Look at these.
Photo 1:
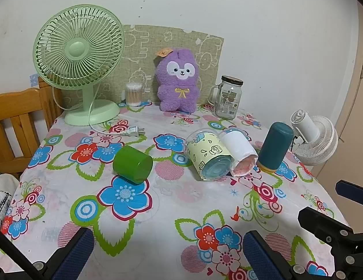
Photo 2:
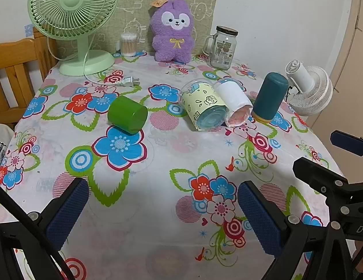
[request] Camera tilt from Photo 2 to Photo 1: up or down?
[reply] Up
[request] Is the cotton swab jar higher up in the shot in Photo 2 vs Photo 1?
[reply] Yes
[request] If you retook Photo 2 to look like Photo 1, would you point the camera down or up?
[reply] Up
